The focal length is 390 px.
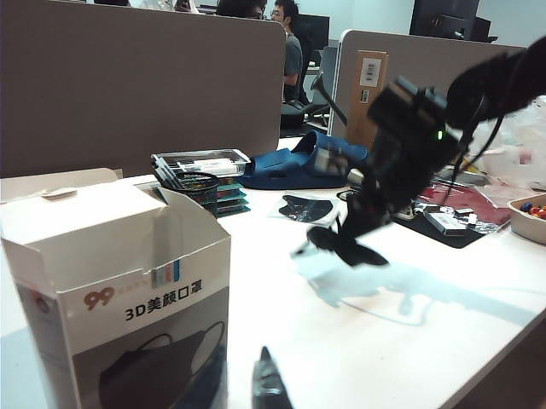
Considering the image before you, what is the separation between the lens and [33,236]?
0.911ft

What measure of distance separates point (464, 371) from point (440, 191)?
1.784 ft

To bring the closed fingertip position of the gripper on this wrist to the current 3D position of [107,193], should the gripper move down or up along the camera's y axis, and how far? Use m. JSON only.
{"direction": "up", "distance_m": 0.049}

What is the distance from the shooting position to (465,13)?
1500 mm

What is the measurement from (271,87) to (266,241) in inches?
18.36

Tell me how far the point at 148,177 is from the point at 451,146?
0.62m

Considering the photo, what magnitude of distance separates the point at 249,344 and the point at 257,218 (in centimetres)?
31.8

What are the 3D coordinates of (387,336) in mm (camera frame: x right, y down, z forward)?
(122, 150, 442)

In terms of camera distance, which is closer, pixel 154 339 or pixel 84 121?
pixel 154 339

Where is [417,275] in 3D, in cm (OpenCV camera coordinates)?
(20.0, 10.2, 56.6)

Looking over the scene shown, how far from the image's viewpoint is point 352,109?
3.077 ft

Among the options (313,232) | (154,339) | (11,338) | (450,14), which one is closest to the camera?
(154,339)

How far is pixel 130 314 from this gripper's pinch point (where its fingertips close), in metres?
0.18

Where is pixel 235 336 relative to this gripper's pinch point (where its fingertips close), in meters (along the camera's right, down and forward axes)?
(-0.041, 0.107, 0.332)

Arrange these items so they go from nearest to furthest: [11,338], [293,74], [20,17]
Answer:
[11,338] < [20,17] < [293,74]

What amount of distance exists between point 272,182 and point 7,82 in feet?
1.64

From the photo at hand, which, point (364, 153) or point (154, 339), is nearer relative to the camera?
point (154, 339)

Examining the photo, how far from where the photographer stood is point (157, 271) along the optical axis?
254 mm

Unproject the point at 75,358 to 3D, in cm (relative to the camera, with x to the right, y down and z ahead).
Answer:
(-12.3, 9.2, 23.4)

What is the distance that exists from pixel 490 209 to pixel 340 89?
505 millimetres

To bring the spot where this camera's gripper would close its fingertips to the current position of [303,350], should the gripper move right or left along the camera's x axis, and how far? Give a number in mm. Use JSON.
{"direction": "right", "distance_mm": 34}

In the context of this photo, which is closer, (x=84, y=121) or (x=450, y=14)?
(x=84, y=121)

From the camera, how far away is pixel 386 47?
1.10 metres

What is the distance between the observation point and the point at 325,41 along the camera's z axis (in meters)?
5.29

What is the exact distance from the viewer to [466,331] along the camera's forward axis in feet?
1.51

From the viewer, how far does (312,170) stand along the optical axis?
2.798 ft

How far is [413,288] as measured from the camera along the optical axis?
0.53 m
